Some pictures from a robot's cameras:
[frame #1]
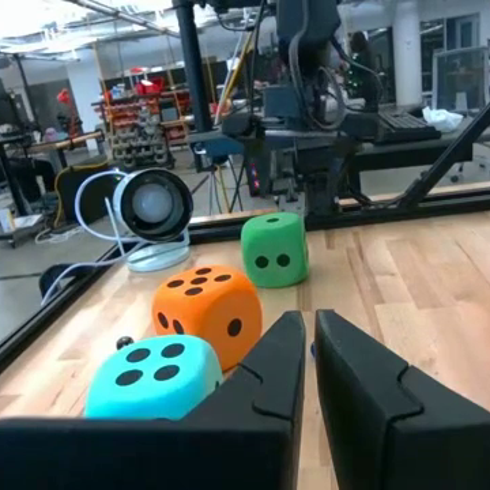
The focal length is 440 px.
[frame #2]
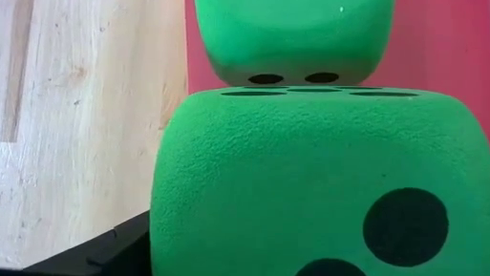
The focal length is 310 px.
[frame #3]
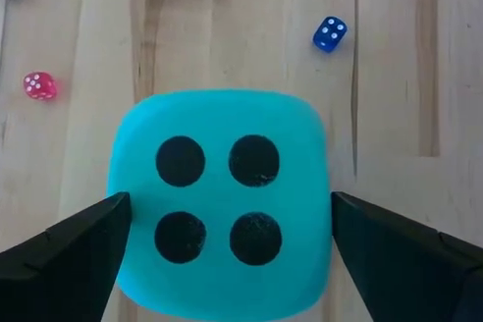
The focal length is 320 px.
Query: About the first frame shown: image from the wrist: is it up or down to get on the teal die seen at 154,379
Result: down
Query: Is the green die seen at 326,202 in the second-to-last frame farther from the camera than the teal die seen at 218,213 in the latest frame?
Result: no
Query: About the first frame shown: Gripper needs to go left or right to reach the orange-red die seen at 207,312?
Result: left
